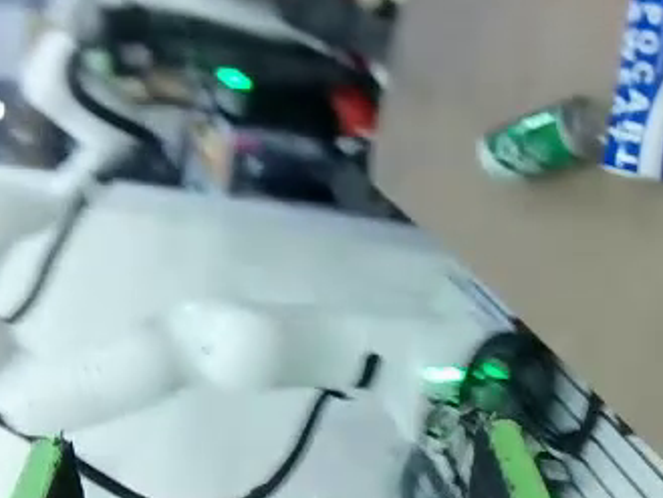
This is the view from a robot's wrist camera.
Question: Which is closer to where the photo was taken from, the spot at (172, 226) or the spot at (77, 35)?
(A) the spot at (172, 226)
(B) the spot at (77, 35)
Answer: B

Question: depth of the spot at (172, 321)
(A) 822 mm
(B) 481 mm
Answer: A

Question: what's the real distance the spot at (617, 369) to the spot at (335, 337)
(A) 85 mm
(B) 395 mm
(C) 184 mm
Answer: B

